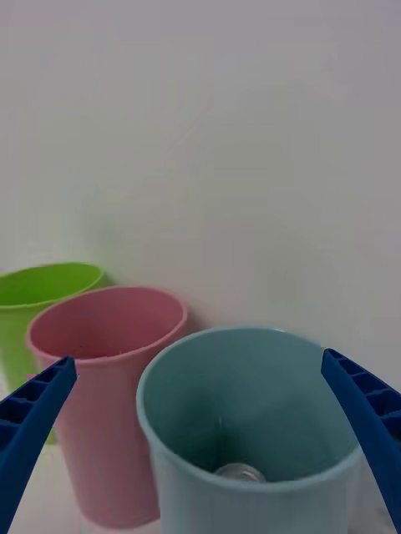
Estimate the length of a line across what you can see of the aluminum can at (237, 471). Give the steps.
Physical span ≈ 4.9 cm
Edges: (216, 470), (261, 473)
Span in pixels = sqrt((261 - 216)^2 + (473 - 470)^2) = 45 px
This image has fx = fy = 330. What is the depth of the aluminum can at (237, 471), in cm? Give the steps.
Depth = focal length * physical span / span in pixels = 330 * 4.9 / 45 = 35.9 cm
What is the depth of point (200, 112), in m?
0.317
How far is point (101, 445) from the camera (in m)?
0.313
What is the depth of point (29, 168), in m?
0.585
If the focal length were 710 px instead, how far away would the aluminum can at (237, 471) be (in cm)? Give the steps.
Depth = focal length * physical span / span in pixels = 710 * 4.9 / 45 = 77.3 cm
